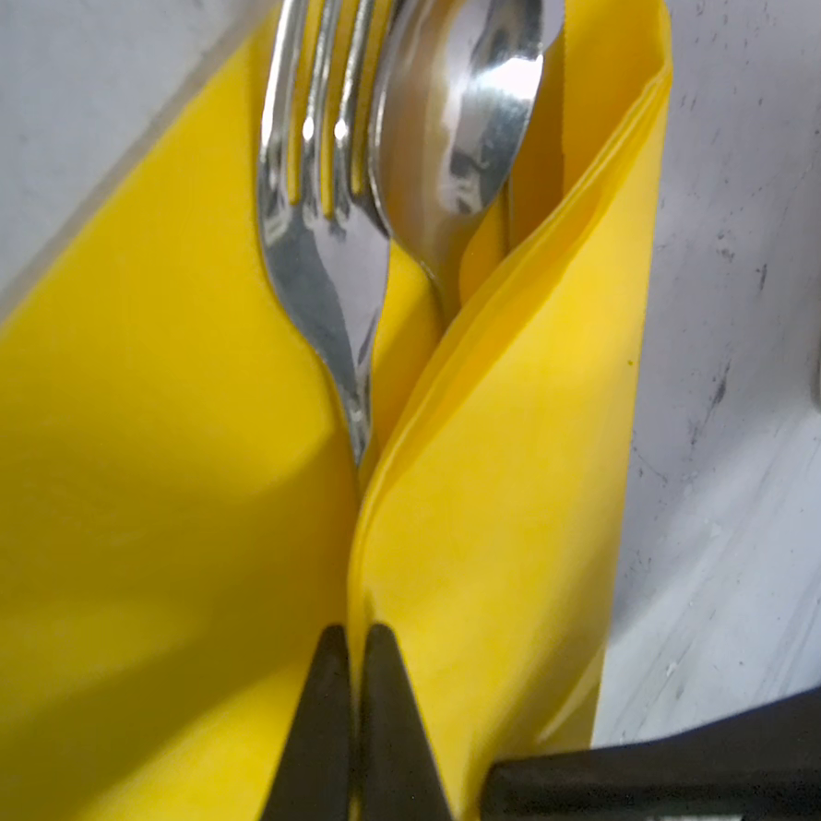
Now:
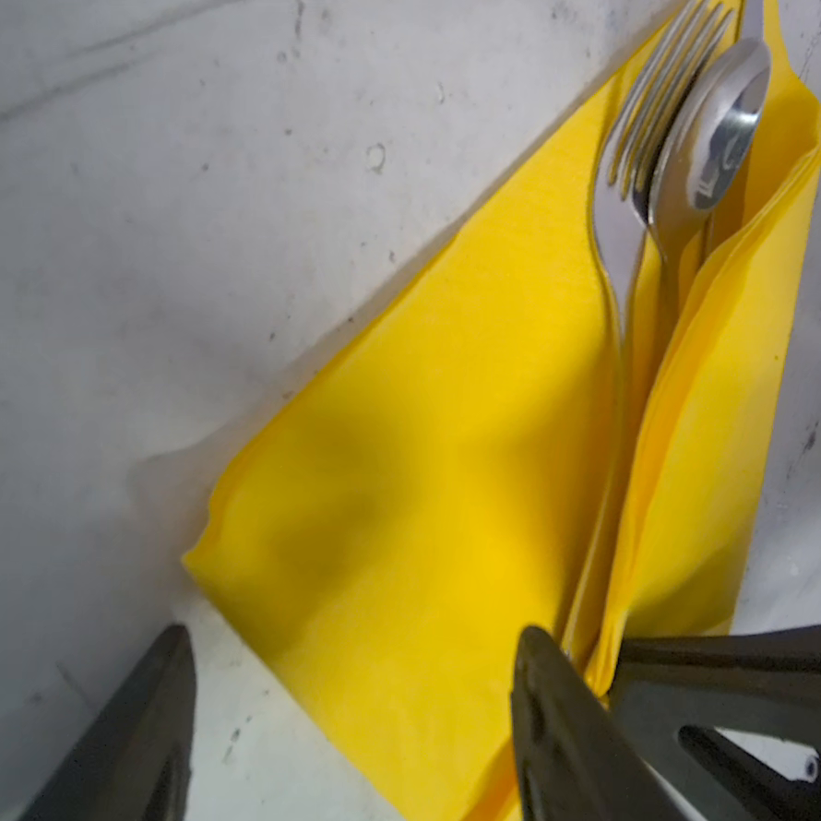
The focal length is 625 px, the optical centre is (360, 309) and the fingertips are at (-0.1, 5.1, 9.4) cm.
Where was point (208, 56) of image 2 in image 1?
out of view
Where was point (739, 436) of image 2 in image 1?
[589, 473]
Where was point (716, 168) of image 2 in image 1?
[476, 156]
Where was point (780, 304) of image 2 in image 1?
[630, 285]
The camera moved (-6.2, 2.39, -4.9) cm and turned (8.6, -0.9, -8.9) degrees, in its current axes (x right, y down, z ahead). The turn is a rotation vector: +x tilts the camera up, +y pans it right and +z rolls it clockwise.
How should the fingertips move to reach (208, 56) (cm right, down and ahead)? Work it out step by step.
Same point in image 1: out of view, so can't triangulate
Depth by eye ≈ 8.6 cm
Right of the camera ≈ -2.1 cm
Down from the camera ≈ -3.2 cm
Offset = (right, down, depth) − fingertips = (-2.1, -3.2, 8.6) − (-0.1, 5.1, 9.4) = (-2.0, -8.3, -0.8) cm
If I closed now, would that point be between the fingertips? no
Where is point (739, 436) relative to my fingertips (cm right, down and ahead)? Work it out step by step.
Same point in image 1: (589, 473)
Lens distortion: small
Corrected for the turn = (589, 473) rotated by (-8.6, 0.9, 8.9) degrees = (576, 617)
Shift in y = 617 − 436 = 181 px
Pixels from centre = 617 − 309 = 308 px
Depth = (focal length × move down − pixels from centre × move ahead) ÷ shift = (625 × 2.39 − 308 × (-4.9)) ÷ 181 = (1493.75 − (-1509.2)) ÷ 181 = 3002.95 ÷ 181 = 16.6 cm
Right of the camera ≈ 10.1 cm
Down from the camera ≈ 3.2 cm
Offset = (right, down, depth) − fingertips = (10.1, 3.2, 16.6) − (-0.1, 5.1, 9.4) = (10.2, -1.9, 7.2) cm
If I closed now, would that point be between the fingertips? no
